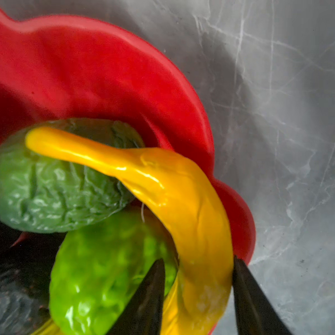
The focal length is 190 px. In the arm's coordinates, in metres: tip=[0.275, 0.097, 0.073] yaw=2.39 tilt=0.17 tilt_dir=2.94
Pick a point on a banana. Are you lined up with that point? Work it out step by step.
Banana: at (178, 186)
Where the gripper would land: (193, 269)
Offset right in the image ≈ -0.006 m
Offset up in the image ≈ 0.048 m
Image right, in the arm's axes = (cos(yaw), sin(yaw)) = (cos(2.39), sin(2.39)) = (-0.731, 0.683)
Image up, in the arm's axes = (-sin(yaw), cos(yaw)) = (-0.683, -0.731)
Move = offset right * image right + offset up * image up = -0.006 * (-0.731, 0.683) + 0.048 * (-0.683, -0.731) = (-0.028, -0.039) m
Goal = tip + move = (0.275, 0.097) + (-0.028, -0.039) = (0.247, 0.058) m
Distance to move = sqrt((-0.028)^2 + (-0.039)^2) = 0.048 m
Lined up (within 0.02 m)? 0.048 >= 0.02, so no
